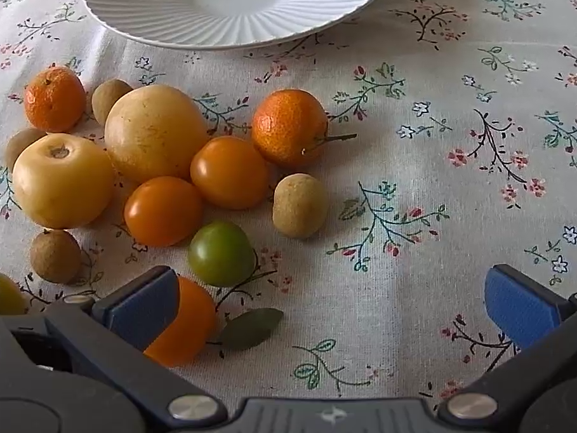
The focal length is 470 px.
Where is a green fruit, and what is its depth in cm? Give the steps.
Pixel: (221, 254)
Edges: (205, 226), (235, 284)
Size in the image = sqrt((235 - 205)^2 + (284 - 226)^2) = 65 px
Real size ≈ 2.7 cm
Distance from the camera = focal length * real size / size in the image = 470 * 2.7 / 65 = 19.5 cm
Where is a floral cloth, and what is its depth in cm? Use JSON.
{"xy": [563, 116], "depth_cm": 25.3}
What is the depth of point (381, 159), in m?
0.227
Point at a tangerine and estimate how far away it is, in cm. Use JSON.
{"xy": [55, 96], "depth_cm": 22.0}
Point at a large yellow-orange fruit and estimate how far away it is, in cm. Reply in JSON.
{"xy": [153, 133], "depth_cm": 19.5}
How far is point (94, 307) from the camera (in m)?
0.086
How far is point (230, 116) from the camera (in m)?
0.248
